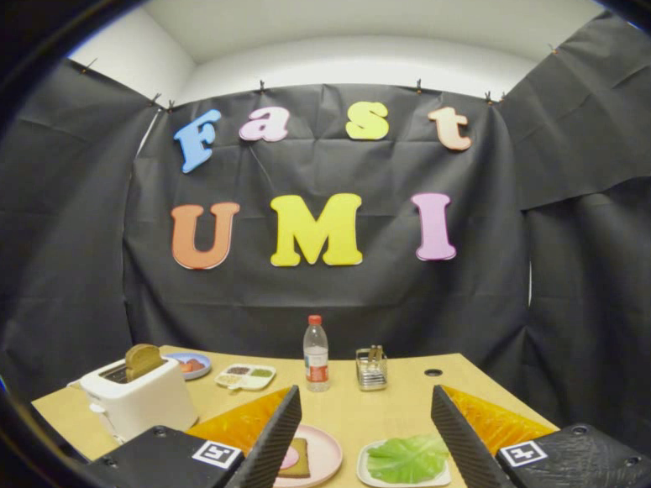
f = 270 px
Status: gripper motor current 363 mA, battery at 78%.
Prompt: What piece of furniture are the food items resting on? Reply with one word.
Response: Table

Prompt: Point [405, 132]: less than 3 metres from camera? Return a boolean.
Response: True

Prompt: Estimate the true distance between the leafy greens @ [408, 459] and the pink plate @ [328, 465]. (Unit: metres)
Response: 0.132 metres.

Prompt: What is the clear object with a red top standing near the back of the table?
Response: It is a plastic bottle with a label around it.

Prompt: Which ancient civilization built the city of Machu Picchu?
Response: Machu Picchu was built by the Inca civilization.

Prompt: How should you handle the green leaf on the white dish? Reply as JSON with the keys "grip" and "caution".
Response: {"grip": "light pinch", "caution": "avoid tearing or crushing the leaf"}

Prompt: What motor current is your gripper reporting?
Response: My gripper motor current is 363 mA.

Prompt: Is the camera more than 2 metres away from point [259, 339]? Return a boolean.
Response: False

